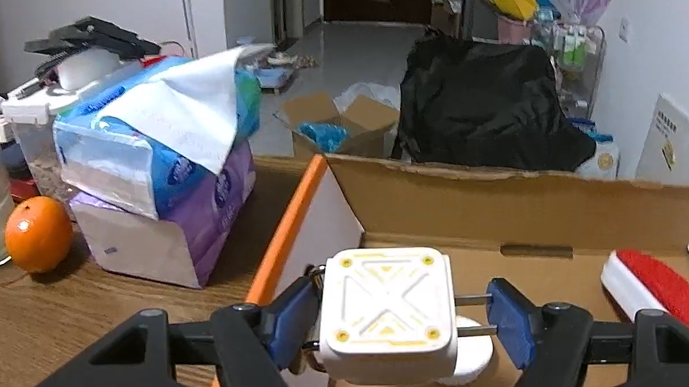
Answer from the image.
> Does the width of the white cube-shaped charger exceed 2 centimeters? Write 1 for yes and 0 for no.
1
> Which is farther from the spot the photo was taken from, the round orange or the cardboard box at (369, 118)?
The cardboard box
> What's the depth of the white cube-shaped charger in this frame, in cm?
12.1 centimeters
> What's the 3D distance the round orange at (38, 232) to the cardboard box at (369, 118), in cm?
151.8 centimeters
